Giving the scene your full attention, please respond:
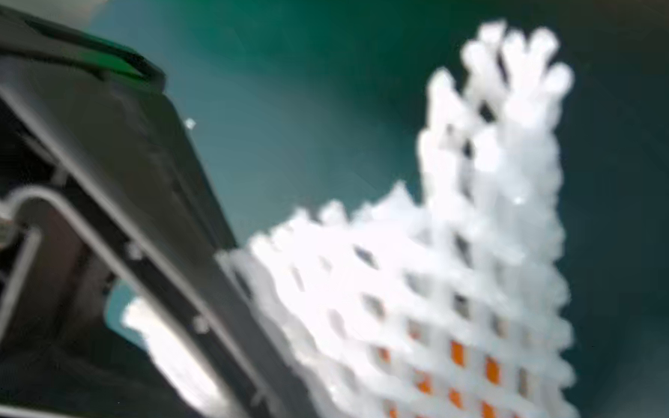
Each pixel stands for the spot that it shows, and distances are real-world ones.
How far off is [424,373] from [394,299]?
0.015m

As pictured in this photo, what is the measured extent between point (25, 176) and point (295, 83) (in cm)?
15.8

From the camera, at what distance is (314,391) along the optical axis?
0.279 feet

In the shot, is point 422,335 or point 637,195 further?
point 637,195

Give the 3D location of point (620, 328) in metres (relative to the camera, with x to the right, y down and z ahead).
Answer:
(0.082, 0.033, 0.155)

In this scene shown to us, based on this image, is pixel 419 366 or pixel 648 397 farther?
pixel 648 397

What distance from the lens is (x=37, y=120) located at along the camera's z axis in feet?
0.238

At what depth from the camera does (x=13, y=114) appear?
0.247 ft

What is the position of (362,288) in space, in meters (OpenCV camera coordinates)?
(0.004, 0.013, 0.088)

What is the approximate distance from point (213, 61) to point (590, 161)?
17.8 cm

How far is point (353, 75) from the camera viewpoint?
0.210 metres

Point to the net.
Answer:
[458, 294]

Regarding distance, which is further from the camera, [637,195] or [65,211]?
[637,195]

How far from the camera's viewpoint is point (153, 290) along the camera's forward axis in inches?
3.11

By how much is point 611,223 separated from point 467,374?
0.087 metres

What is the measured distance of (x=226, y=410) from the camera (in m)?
0.082

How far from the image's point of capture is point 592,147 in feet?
0.531

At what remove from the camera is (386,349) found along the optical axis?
90mm
